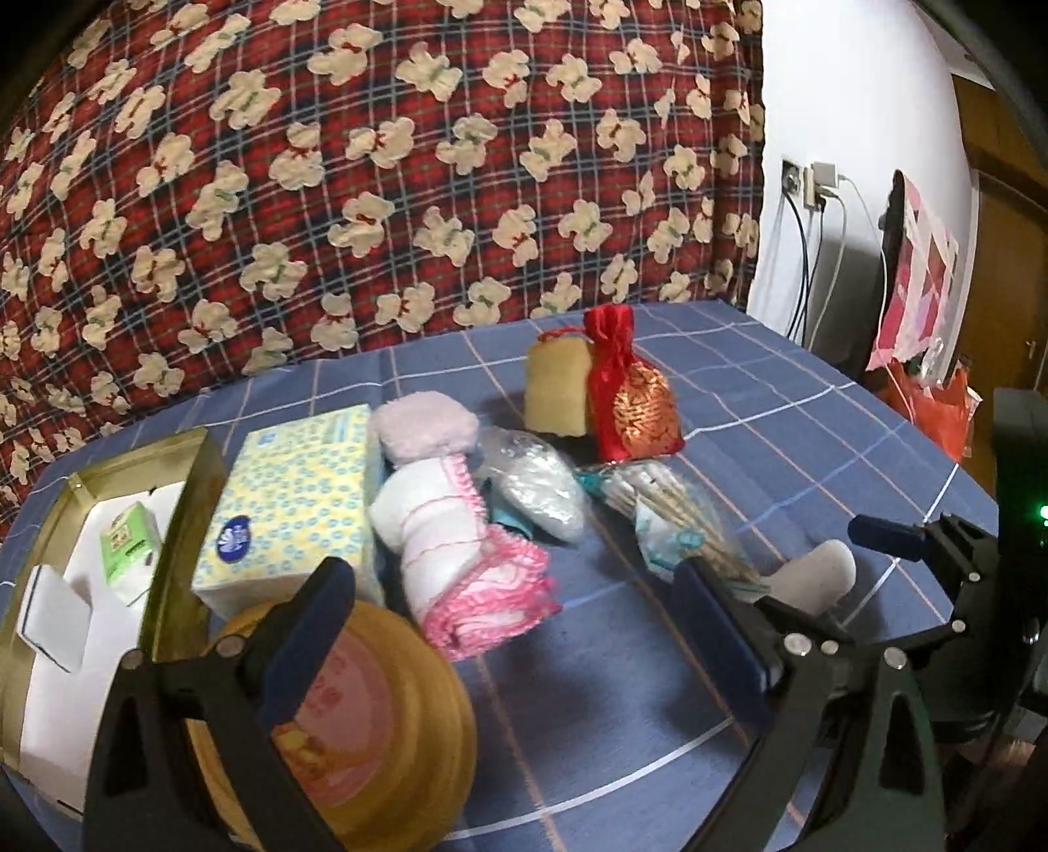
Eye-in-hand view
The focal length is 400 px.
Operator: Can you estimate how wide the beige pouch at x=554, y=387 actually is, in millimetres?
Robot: 41 millimetres
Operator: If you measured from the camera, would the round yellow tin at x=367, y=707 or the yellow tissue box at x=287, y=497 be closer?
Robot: the round yellow tin
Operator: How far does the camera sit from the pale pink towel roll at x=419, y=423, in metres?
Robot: 0.263 metres
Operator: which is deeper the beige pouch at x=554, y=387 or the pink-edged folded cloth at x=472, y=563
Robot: the beige pouch
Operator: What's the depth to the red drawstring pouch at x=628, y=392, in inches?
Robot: 9.5 inches
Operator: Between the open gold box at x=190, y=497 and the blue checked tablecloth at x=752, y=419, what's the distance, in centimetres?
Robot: 43.5 centimetres
